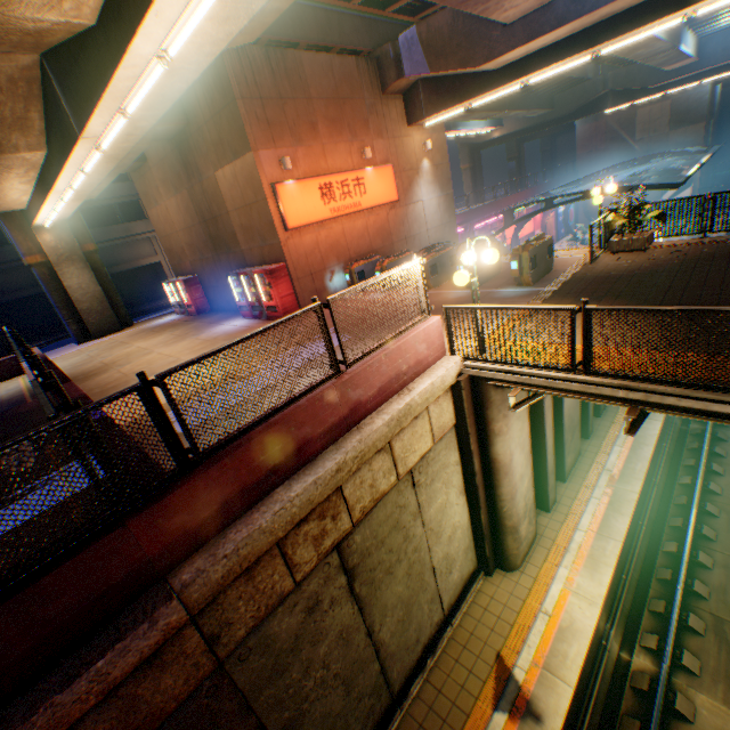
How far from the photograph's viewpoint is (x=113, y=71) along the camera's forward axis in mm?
6062

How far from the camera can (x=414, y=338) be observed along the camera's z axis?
6.90 metres

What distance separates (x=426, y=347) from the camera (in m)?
7.20

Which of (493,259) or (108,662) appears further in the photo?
(493,259)

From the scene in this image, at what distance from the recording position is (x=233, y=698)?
187 inches

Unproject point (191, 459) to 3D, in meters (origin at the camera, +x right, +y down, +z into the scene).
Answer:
(-2.11, 1.14, 4.42)

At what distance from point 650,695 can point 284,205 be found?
1659cm

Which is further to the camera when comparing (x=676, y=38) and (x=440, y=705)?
(x=676, y=38)

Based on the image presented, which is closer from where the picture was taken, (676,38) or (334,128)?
(334,128)

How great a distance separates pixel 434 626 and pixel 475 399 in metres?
5.42

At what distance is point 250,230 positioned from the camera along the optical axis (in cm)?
1459

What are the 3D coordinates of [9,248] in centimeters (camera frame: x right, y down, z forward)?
(-2517, -828, 2586)

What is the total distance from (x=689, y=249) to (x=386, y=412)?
1081cm

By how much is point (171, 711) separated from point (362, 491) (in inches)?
134

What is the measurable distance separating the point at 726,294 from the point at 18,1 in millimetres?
12665

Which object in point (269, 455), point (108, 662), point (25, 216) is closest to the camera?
point (108, 662)

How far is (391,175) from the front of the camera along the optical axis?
669 inches

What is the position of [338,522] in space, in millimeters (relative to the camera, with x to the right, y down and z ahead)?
(-421, 2479, 5727)

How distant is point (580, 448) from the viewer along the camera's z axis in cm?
1304

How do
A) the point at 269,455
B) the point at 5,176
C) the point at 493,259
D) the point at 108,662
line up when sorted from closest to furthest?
the point at 108,662, the point at 269,455, the point at 493,259, the point at 5,176

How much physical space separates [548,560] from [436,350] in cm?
681

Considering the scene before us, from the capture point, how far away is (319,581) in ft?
18.6

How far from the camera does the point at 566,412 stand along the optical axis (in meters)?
11.1
